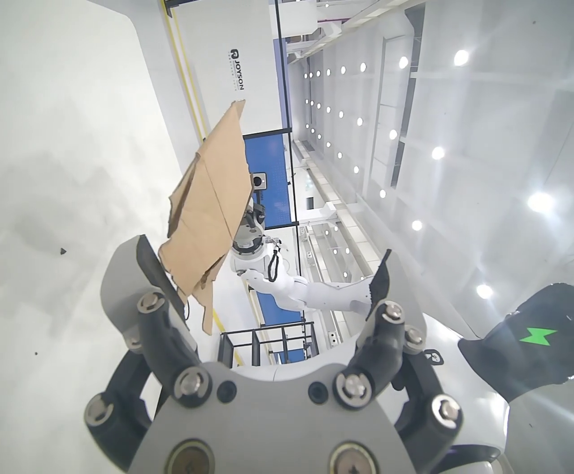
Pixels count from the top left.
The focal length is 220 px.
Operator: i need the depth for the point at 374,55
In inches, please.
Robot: Close to 190.1 inches.
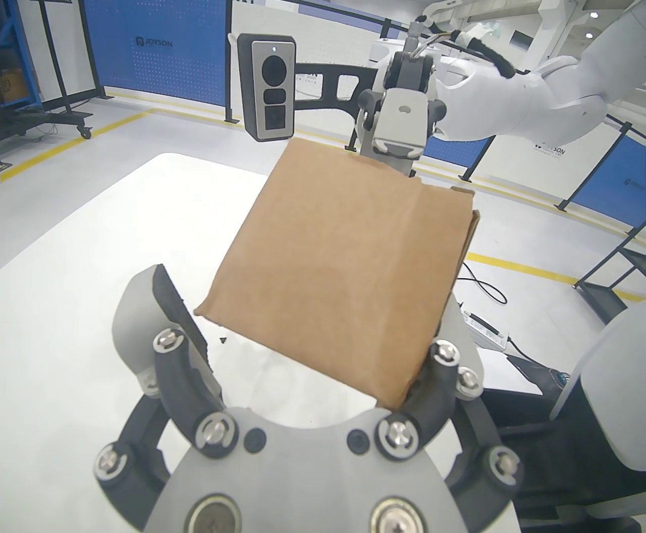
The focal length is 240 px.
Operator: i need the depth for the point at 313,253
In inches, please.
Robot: Close to 3.8 inches.
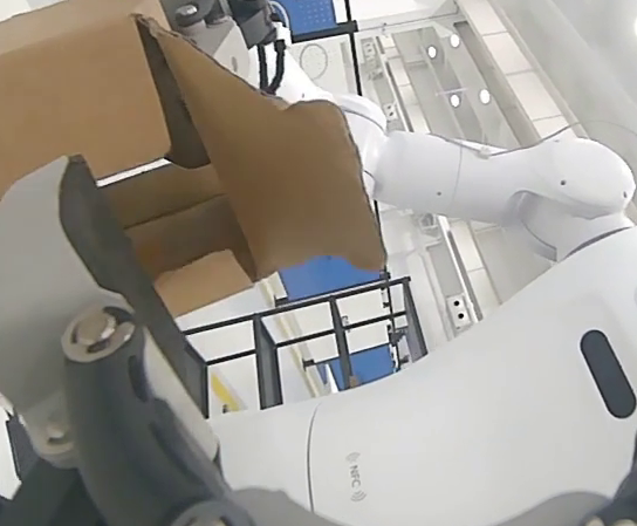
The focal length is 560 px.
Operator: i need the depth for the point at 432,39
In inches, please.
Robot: Close to 259.5 inches.
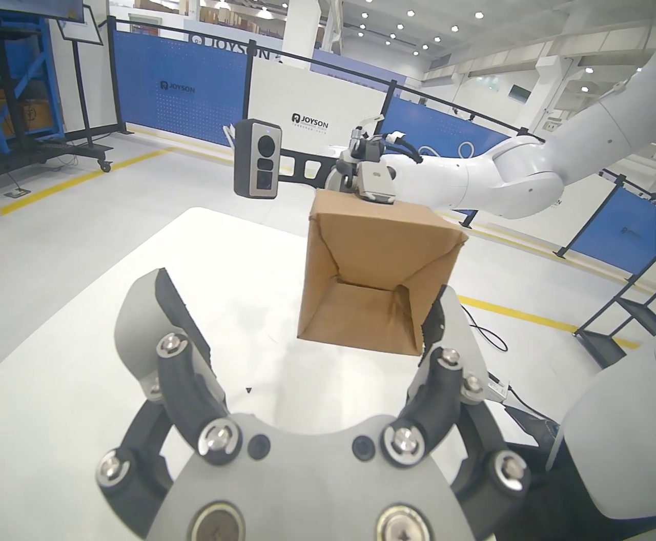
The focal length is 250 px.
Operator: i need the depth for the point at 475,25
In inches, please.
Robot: Close to 147.2 inches.
